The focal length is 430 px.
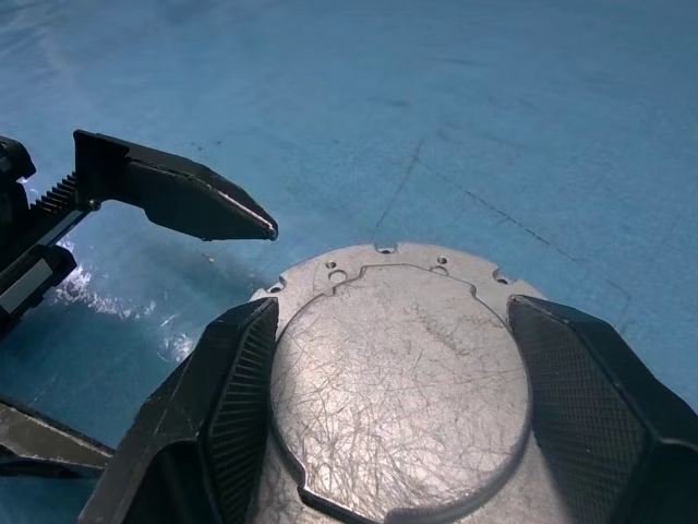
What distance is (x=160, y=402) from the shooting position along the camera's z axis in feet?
0.216

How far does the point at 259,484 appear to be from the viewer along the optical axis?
81 millimetres

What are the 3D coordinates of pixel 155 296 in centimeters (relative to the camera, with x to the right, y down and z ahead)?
(-7.4, 1.3, 16.7)

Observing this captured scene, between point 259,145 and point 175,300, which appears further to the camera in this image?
point 259,145

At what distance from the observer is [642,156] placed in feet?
0.646

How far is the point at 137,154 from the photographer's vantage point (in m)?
0.138

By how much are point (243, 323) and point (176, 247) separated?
0.112 m

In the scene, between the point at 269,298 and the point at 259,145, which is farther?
the point at 259,145

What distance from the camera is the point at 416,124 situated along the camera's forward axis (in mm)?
232

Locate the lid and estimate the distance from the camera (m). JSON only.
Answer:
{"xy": [397, 382], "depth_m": 0.089}

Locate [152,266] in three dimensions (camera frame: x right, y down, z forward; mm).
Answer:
(-80, 1, 178)

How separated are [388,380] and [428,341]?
0.013 m

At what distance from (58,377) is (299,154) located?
0.471ft

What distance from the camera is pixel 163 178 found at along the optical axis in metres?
0.136

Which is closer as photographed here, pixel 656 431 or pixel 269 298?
pixel 656 431

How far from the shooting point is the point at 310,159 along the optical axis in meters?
0.219

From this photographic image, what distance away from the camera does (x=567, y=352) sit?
0.079 meters

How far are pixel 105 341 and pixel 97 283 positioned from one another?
0.031m
